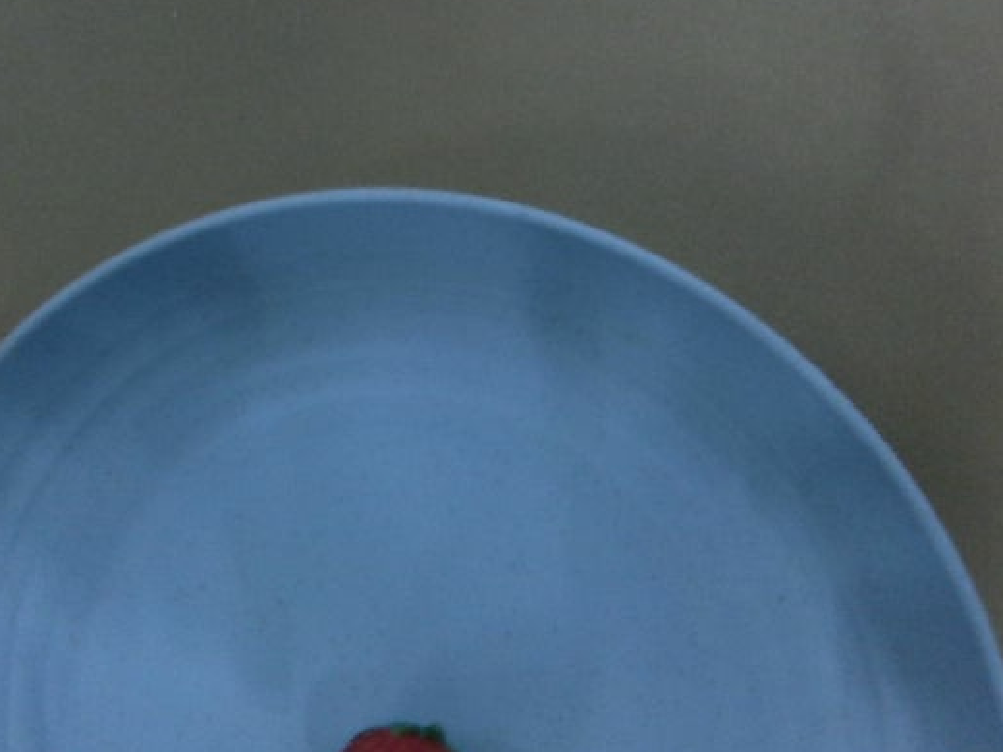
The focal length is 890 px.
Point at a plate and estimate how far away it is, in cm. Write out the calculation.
Pixel: (346, 461)
Opposite edges: (434, 193), (434, 720)
Apparent size = 720 - 193 = 527 px
Physical size ~ 11.1 cm
Depth = focal length * physical size / apparent size = 890 * 11.1 / 527 = 18.7 cm
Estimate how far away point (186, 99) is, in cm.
21.2
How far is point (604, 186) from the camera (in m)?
0.191
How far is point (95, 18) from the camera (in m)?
0.218
